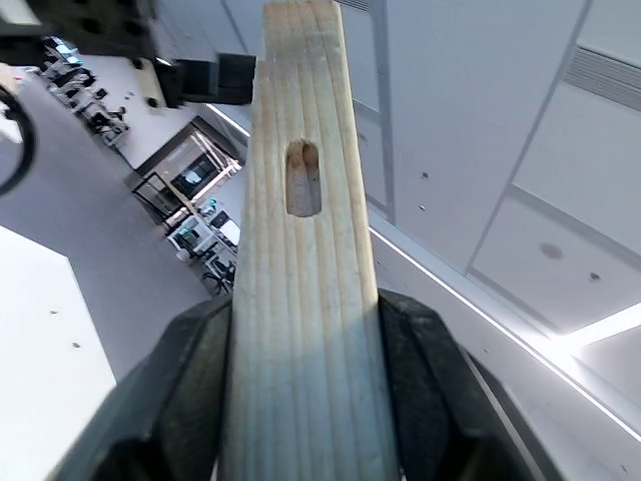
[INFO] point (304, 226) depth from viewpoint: 3.7 inches
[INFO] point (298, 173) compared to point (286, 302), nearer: point (286, 302)
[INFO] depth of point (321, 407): 2.9 inches
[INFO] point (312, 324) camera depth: 3.2 inches
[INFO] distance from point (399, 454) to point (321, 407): 0.8 inches
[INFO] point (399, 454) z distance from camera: 2.8 inches
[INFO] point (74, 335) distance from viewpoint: 21.0 inches
